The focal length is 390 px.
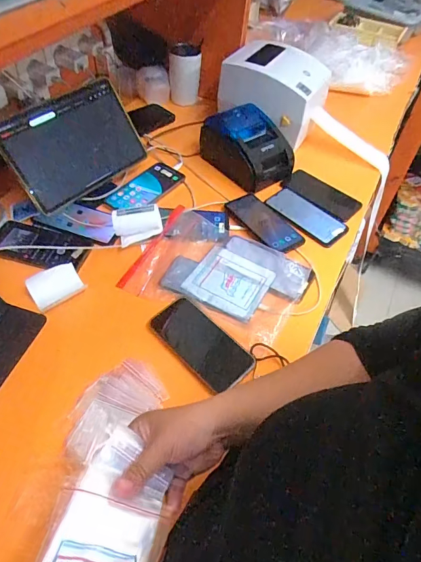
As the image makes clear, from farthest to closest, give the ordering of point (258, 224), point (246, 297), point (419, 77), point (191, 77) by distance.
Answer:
point (419, 77), point (191, 77), point (258, 224), point (246, 297)

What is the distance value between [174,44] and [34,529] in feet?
3.213

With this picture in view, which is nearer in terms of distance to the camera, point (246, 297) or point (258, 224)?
point (246, 297)

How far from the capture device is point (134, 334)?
2.196 ft

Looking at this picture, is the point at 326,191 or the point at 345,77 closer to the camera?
the point at 326,191

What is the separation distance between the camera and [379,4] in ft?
4.610

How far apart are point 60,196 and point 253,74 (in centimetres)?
49.6

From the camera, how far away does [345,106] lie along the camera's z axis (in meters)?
1.192

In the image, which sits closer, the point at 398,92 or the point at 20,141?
the point at 20,141

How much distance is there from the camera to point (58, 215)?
0.749 meters

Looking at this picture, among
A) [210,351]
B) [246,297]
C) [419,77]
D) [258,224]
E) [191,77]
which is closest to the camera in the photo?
[210,351]

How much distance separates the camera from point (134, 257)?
71.4 cm

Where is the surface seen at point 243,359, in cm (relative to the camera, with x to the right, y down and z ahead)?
(4.9, 11.7, 58.6)

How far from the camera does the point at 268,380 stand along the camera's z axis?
0.426 m

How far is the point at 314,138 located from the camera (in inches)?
35.37

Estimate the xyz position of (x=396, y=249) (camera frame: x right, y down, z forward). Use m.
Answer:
(0.793, -0.134, 1.669)

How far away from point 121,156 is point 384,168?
2.020ft

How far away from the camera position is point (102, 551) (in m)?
0.311

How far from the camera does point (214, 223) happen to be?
0.752 metres

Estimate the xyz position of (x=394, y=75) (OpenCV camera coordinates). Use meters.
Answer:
(0.538, -0.601, 1.133)

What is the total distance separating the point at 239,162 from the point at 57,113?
0.368 m

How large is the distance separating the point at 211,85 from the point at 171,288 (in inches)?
26.33

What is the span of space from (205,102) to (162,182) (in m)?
0.392
